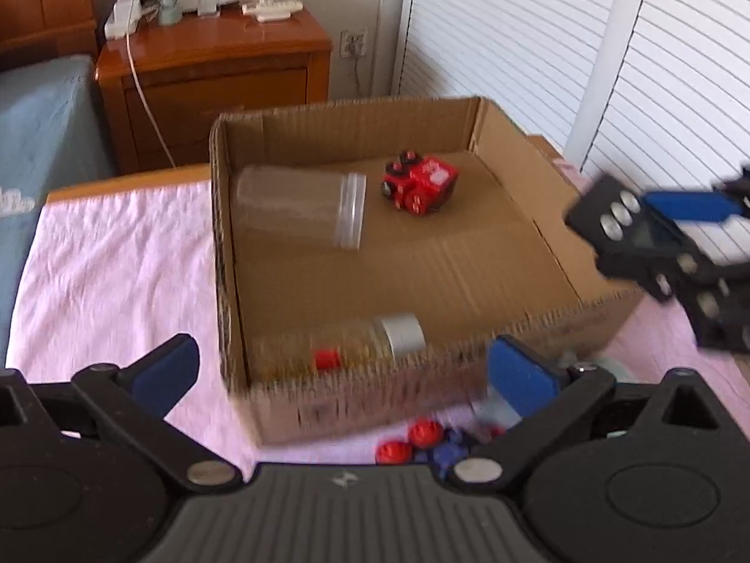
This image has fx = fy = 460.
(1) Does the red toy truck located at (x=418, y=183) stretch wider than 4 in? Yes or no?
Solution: no
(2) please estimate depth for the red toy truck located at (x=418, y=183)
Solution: 0.359 m
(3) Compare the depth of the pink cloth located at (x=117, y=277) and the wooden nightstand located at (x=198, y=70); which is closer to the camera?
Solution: the pink cloth
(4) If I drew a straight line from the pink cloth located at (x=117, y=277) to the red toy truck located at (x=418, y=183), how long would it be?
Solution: 0.248 m
